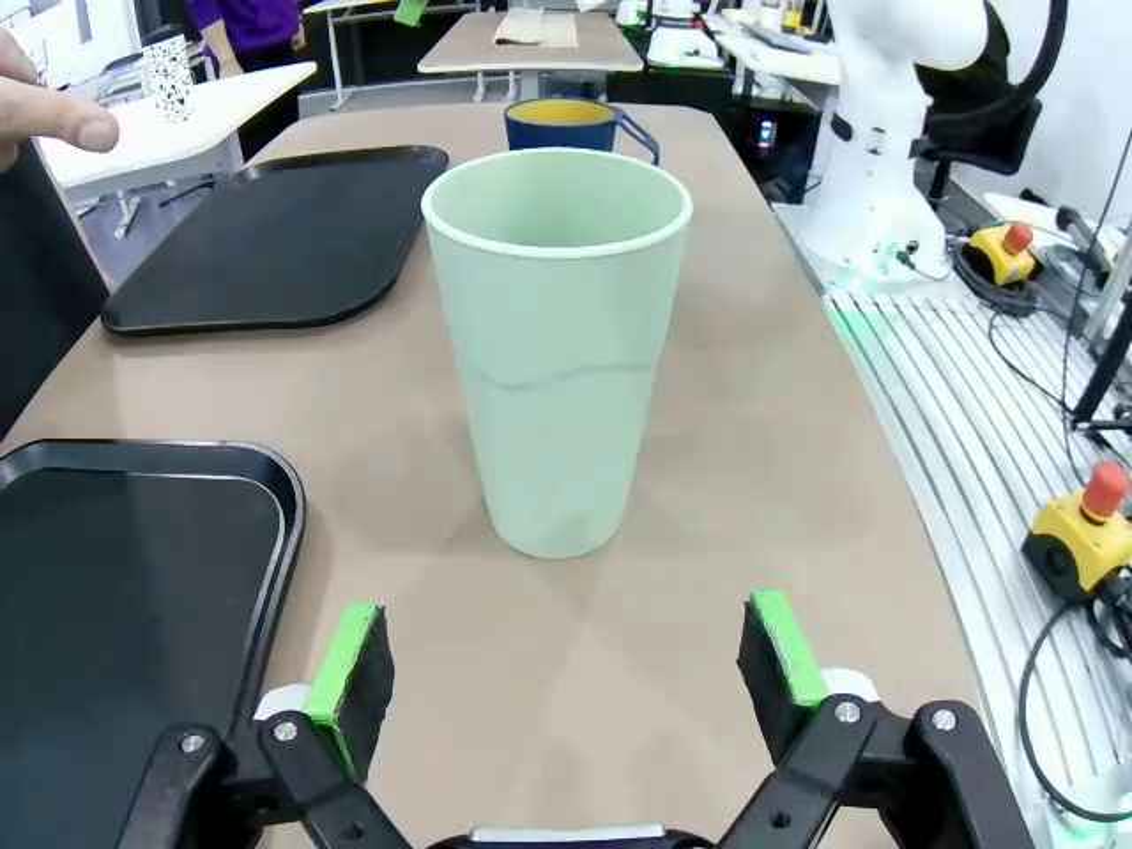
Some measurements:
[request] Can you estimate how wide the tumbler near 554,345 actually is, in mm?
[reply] Somewhere near 75 millimetres.
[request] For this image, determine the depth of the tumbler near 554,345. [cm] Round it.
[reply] About 20 centimetres.
